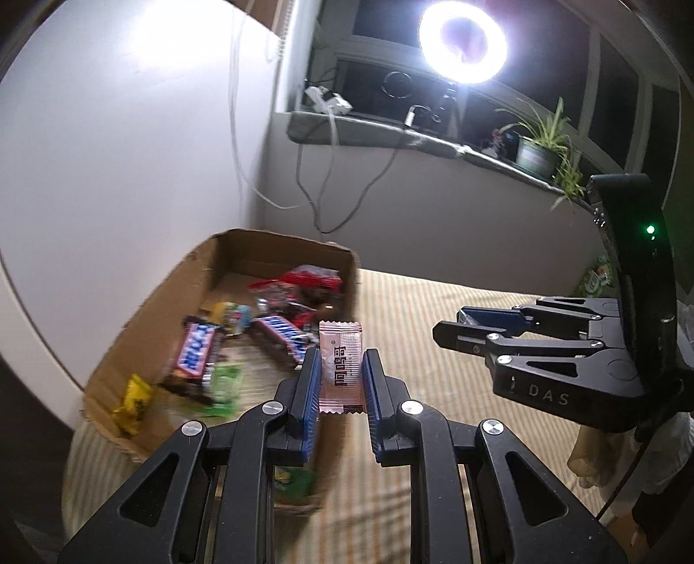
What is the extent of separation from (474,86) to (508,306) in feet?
4.29

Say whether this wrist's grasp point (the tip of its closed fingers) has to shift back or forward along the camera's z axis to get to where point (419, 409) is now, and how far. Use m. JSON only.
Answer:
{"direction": "back", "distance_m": 0.055}

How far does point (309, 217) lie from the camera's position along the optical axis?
26.93 inches

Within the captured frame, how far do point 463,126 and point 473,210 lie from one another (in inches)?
33.33

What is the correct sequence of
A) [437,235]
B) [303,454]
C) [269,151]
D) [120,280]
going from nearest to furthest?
[303,454] < [120,280] < [269,151] < [437,235]

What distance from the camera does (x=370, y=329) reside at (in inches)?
11.52

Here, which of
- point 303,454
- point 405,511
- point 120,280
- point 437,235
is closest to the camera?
point 303,454

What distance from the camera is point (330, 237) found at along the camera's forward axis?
0.72m

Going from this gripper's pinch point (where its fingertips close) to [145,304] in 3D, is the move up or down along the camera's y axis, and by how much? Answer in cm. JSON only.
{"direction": "up", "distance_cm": 2.0}

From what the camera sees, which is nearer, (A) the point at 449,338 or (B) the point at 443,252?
(A) the point at 449,338

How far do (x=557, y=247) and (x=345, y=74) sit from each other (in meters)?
1.26

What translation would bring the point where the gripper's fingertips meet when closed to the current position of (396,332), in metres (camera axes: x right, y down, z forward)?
(0.061, 0.017, 0.164)

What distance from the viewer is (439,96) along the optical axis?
1.947 ft

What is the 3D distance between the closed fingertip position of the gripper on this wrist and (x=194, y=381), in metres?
0.09

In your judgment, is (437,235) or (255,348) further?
(437,235)

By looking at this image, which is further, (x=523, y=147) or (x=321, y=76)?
(x=321, y=76)

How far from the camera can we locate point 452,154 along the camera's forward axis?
563 millimetres

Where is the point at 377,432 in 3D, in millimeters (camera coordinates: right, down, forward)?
(11, 44, 73)

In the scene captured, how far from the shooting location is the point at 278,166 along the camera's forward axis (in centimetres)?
60.9

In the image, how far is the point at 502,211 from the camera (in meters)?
0.64

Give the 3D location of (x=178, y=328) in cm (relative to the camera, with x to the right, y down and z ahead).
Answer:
(-16.0, 4.0, 22.3)

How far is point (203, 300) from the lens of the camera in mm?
269

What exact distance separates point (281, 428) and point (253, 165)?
58.5 centimetres

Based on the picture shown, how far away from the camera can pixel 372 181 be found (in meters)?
0.62

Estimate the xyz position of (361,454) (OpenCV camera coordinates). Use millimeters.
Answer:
(15, 130, 178)

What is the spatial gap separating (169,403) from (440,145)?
2.266 ft

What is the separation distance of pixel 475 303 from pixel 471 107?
50.64 inches
